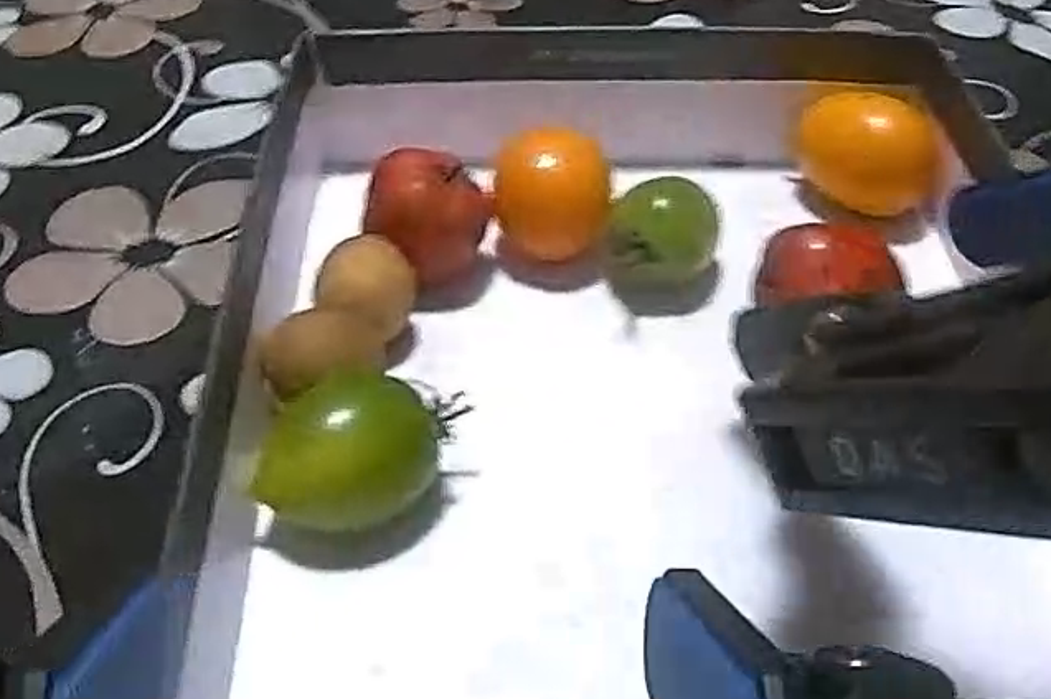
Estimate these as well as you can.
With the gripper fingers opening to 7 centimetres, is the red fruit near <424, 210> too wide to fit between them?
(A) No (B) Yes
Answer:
(A)
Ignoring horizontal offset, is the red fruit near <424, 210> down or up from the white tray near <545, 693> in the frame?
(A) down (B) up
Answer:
(B)
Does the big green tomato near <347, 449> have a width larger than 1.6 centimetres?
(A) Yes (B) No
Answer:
(A)
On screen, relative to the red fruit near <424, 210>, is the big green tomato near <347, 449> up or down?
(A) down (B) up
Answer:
(A)
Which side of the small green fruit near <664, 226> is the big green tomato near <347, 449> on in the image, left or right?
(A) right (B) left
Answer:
(B)
